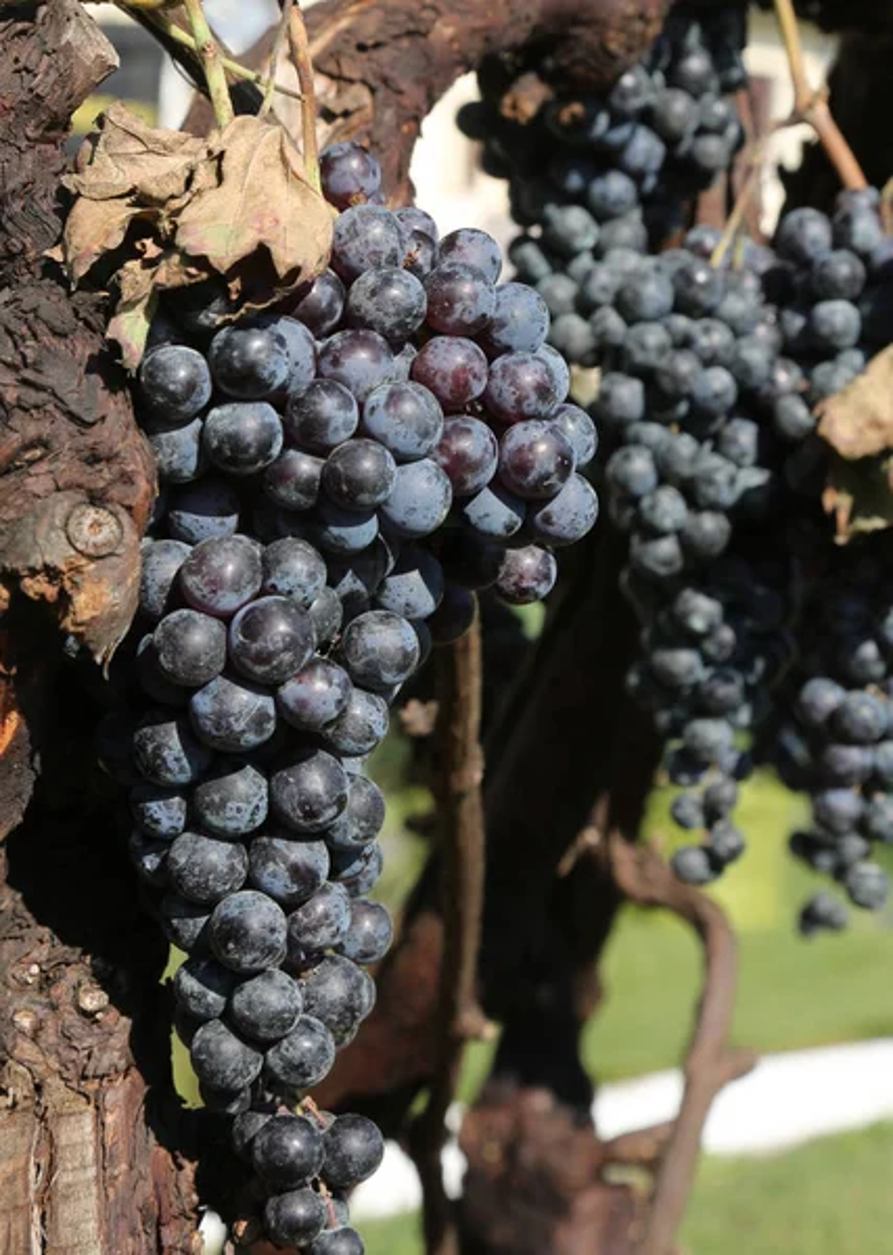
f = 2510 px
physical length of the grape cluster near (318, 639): 197 mm
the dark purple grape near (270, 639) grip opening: 15 mm
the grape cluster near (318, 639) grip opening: 72 mm
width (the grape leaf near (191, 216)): 47 mm
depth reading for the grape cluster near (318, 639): 457 mm
